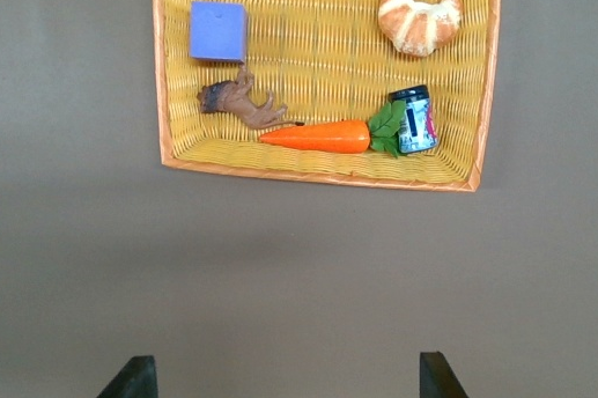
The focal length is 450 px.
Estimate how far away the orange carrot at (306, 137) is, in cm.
58.8
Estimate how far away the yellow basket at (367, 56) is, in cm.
52.3
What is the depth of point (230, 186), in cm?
61.7
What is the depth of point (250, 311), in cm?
65.1
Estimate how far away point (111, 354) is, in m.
0.671
